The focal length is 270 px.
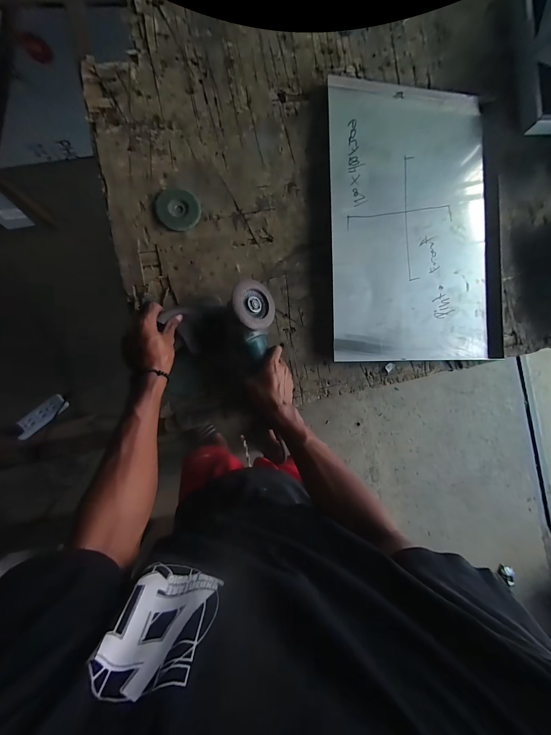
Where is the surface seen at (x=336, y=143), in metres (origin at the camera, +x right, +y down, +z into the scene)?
(0.134, -0.493, 0.598)

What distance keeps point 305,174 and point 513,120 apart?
56.6 centimetres

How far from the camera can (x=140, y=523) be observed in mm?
354

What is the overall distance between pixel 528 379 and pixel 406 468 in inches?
35.18

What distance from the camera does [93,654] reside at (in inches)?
7.33

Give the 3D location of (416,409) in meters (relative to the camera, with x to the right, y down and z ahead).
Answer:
(0.770, 0.229, 1.480)

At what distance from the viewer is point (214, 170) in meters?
0.579

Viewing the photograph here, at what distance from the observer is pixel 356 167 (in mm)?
615

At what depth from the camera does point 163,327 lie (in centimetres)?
48.0

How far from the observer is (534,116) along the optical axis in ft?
2.148

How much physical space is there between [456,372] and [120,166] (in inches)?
66.51

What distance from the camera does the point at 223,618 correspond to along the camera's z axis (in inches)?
8.60

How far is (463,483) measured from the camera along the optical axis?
1.527m

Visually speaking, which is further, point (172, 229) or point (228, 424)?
point (228, 424)

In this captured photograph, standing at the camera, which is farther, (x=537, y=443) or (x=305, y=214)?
(x=537, y=443)

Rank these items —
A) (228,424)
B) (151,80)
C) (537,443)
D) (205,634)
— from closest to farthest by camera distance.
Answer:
(205,634) < (151,80) < (228,424) < (537,443)

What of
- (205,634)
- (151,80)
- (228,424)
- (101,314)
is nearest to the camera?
(205,634)

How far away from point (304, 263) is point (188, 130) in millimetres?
367

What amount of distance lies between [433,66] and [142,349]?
3.087ft

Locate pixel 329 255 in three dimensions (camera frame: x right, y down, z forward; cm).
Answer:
(11.7, -24.1, 58.6)

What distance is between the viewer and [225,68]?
58.0 cm

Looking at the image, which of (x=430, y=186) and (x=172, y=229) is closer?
(x=172, y=229)

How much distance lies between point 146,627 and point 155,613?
1.3cm
